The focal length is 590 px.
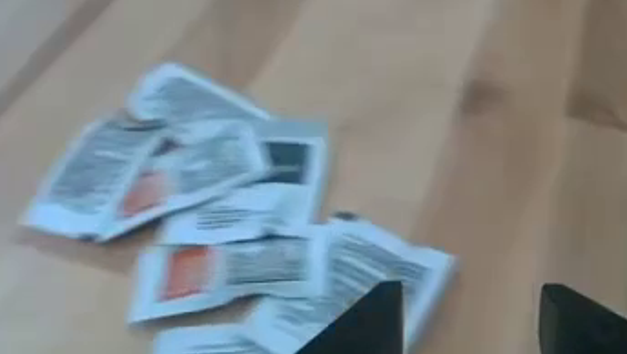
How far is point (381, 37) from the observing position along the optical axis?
0.273 m

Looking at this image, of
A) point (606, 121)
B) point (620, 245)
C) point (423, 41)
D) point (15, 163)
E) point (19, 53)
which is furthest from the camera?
point (19, 53)

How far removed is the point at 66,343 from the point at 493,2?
0.749 feet

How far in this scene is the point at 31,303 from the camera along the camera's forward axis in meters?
0.205

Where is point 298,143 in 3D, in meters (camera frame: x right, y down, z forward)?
(-0.005, -0.013, 0.232)

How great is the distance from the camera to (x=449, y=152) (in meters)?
0.224

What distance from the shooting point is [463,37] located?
26.6cm

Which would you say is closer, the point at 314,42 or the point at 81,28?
the point at 314,42

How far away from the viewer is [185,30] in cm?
29.0

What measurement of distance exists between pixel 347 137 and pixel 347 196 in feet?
0.096

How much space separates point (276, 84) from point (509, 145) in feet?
0.334

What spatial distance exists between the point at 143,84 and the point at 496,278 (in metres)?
0.167

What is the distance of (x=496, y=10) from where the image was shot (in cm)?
27.6

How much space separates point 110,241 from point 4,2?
16.9 cm

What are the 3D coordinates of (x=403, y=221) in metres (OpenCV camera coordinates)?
(0.032, 0.016, 0.206)

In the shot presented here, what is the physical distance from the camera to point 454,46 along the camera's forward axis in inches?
10.33

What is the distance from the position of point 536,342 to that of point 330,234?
0.251 feet

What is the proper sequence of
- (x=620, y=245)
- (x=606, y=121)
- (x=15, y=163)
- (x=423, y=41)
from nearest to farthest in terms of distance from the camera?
1. (x=620, y=245)
2. (x=606, y=121)
3. (x=15, y=163)
4. (x=423, y=41)

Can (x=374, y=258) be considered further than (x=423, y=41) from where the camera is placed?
No

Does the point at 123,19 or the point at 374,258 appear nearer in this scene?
the point at 374,258

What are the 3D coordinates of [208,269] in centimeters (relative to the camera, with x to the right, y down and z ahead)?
(-3.3, 3.0, 19.9)

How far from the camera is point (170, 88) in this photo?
10.24 inches

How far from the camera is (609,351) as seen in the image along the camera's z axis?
0.229 ft
